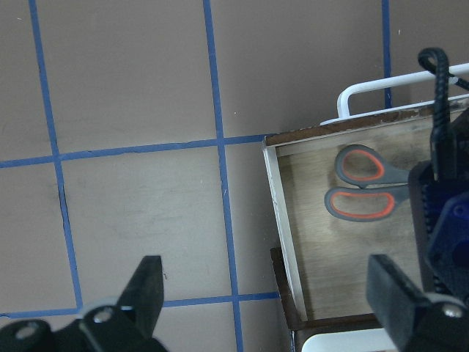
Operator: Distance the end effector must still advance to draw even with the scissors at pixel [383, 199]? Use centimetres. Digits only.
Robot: 21.6
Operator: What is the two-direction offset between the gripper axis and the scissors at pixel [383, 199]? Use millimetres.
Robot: 140 to the right and 33 down
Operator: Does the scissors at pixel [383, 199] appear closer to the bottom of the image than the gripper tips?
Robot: no
